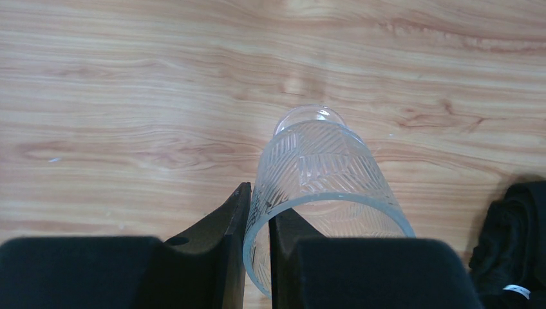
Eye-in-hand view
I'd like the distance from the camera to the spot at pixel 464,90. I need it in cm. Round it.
approx. 26cm

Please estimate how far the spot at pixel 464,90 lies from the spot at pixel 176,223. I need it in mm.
approx. 324mm

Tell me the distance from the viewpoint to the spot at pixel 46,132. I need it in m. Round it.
approx. 0.26m

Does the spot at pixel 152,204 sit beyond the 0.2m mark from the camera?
yes

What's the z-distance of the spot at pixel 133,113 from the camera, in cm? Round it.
approx. 26cm

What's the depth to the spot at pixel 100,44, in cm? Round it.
approx. 23cm

